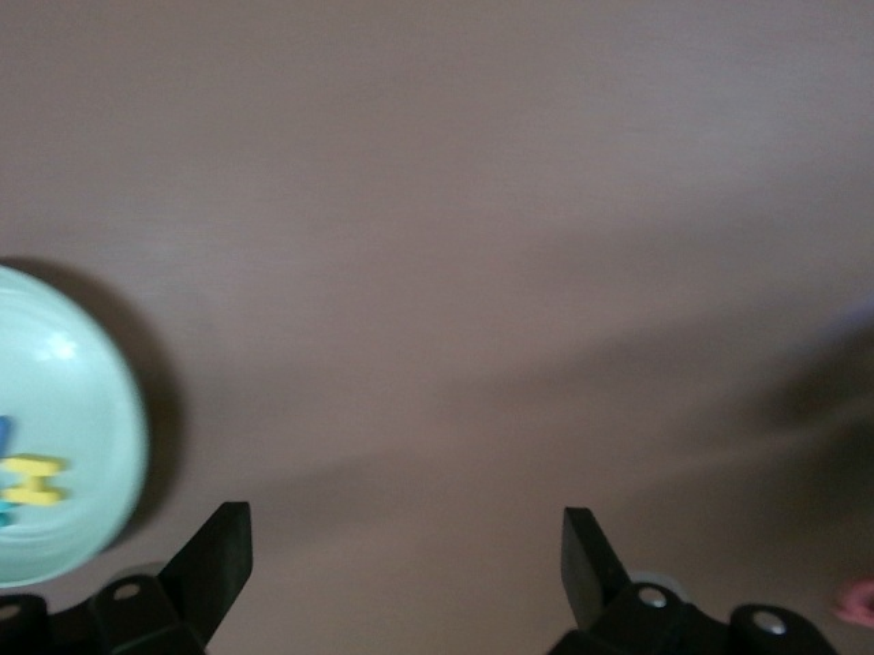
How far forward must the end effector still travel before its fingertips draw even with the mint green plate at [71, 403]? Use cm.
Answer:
around 16.0 cm
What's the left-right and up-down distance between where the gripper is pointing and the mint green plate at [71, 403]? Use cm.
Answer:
21.8 cm to the left / 0.5 cm up
